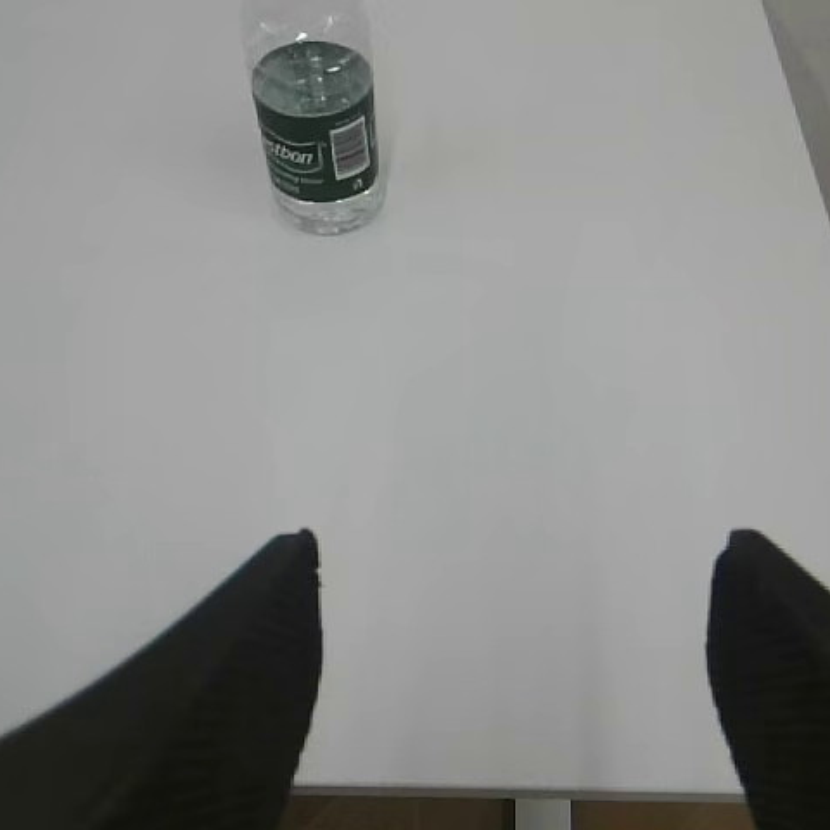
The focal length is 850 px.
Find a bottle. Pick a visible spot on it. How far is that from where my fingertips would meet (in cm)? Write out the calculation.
Where the fingertips would meet: pixel (510, 562), depth: about 12.1 cm
Bottle: pixel (315, 123), depth: about 40.7 cm
Ahead = object depth - fingertip depth = 40.7 - 12.1 = 28.6 cm
Right of the fingertips: about -9.6 cm
Down from the fingertips: about -15.0 cm
Total distance = sqrt(ahead^2 + right^2 + down^2) = sqrt(28.6^2 + (-9.6)^2 + (-15.0)^2) = 33.7 cm
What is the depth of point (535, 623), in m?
0.34
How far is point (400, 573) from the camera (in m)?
0.35
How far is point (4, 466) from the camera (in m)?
0.37
